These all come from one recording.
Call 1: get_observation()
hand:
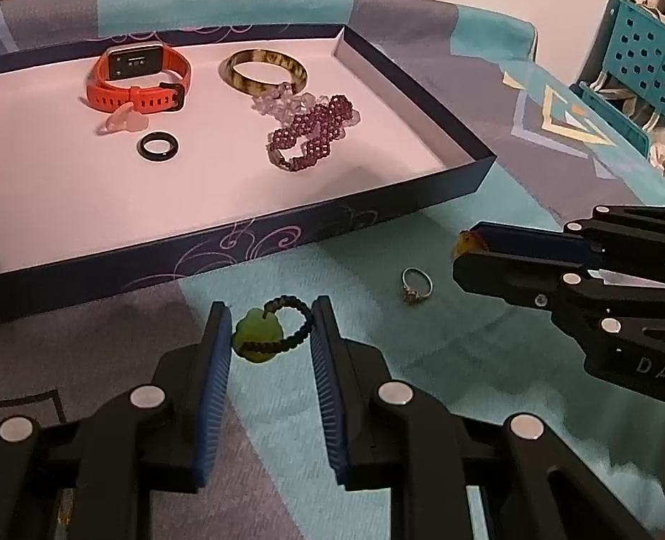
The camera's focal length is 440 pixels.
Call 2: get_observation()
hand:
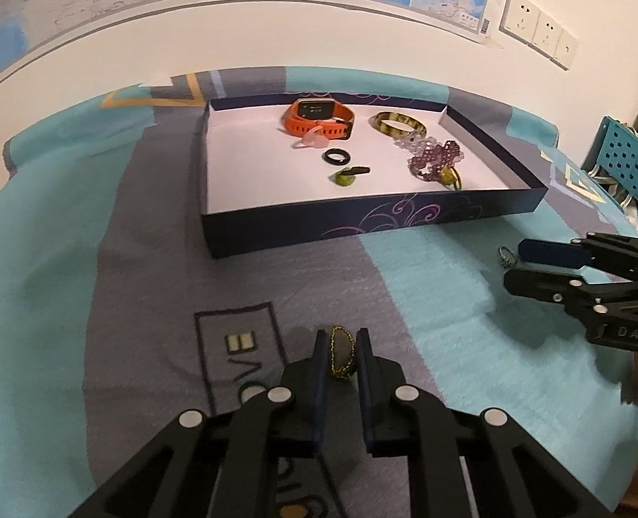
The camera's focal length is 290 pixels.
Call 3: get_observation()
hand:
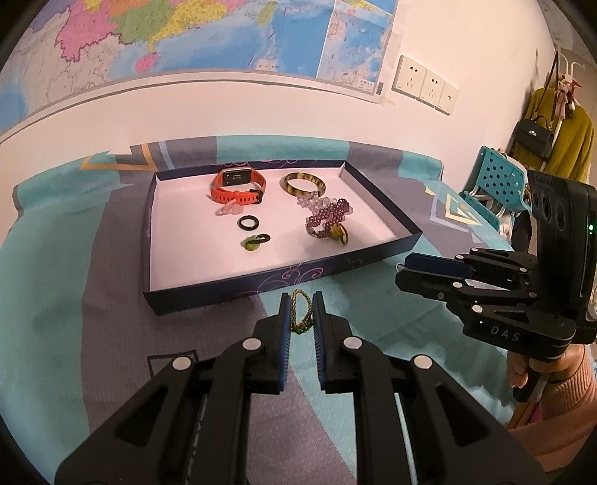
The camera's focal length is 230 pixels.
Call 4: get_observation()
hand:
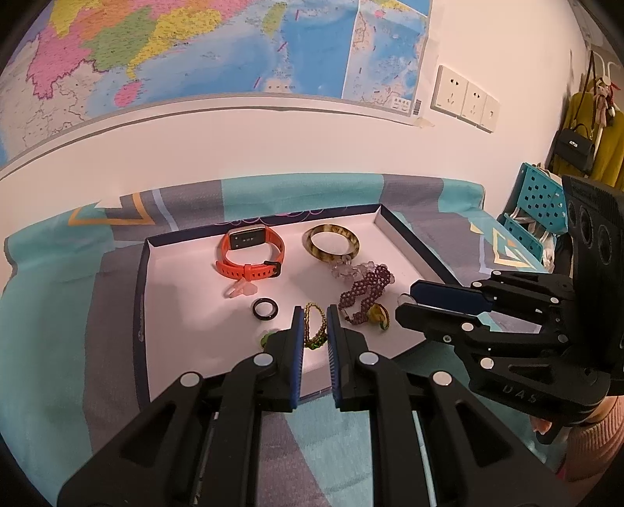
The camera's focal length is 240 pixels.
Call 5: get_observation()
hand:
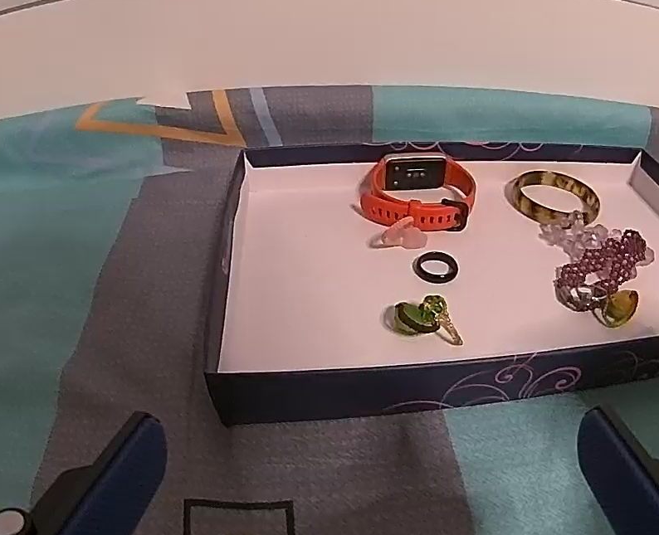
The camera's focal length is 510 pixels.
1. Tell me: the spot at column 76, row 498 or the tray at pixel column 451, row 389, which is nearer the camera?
The spot at column 76, row 498.
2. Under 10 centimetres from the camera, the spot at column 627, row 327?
No.
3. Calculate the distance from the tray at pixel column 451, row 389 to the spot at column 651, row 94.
Around 37 centimetres, point to point.
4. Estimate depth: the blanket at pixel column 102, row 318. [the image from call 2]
The camera is 12 centimetres from the blanket at pixel column 102, row 318.
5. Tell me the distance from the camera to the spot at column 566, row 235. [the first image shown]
The camera is 17 centimetres from the spot at column 566, row 235.
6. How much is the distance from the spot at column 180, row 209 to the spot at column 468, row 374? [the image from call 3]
Roughly 36 centimetres.
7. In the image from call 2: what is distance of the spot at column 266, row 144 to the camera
The spot at column 266, row 144 sits about 24 centimetres away.
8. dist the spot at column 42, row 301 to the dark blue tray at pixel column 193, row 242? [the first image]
roughly 7 centimetres
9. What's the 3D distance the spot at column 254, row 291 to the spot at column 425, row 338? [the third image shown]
Around 17 centimetres.
